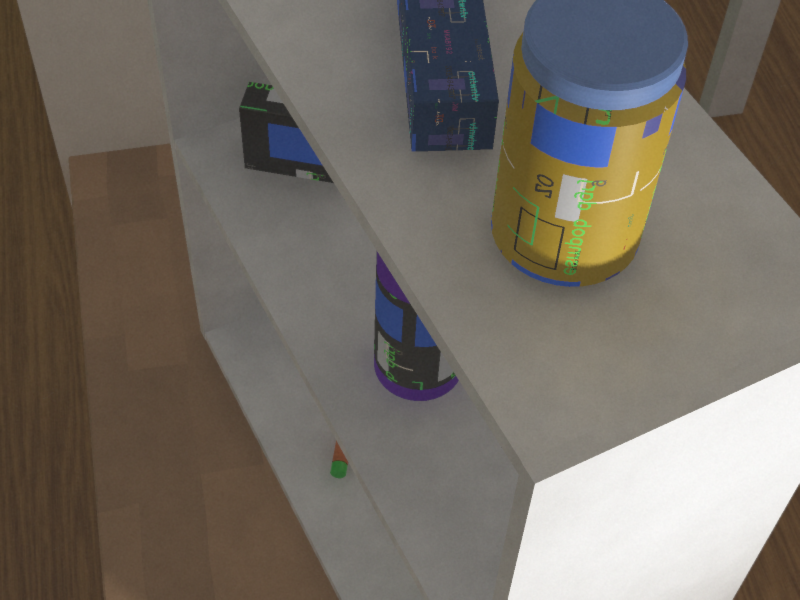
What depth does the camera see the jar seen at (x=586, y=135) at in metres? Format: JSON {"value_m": 0.552}
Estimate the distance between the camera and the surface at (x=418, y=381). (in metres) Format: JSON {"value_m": 0.905}
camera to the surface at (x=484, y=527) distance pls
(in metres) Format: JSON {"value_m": 0.869}
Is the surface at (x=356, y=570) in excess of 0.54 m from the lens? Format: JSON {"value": true}
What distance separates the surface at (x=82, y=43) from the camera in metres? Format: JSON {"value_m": 1.314}
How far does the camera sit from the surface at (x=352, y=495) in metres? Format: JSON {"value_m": 1.187}
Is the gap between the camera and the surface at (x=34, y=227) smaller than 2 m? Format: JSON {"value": false}
